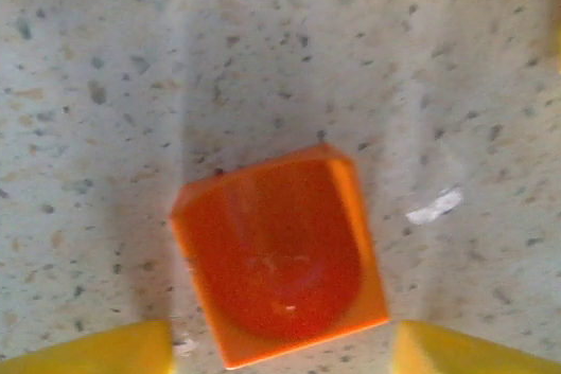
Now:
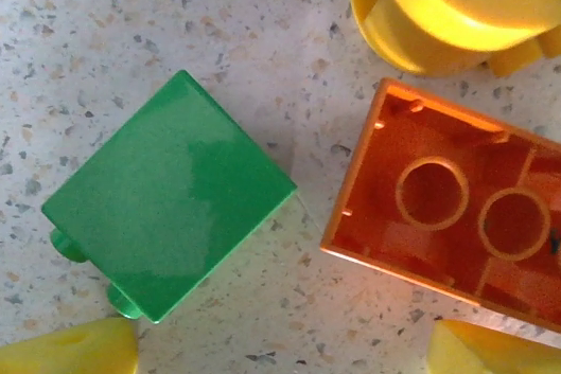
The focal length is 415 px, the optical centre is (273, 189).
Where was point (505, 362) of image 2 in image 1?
on the gripper
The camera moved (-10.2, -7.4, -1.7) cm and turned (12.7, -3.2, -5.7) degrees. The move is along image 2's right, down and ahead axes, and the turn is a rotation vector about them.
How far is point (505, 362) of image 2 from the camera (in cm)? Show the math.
Same point in image 1: it moves with the camera, so can't triangulate
Estimated depth ≈ 6.9 cm
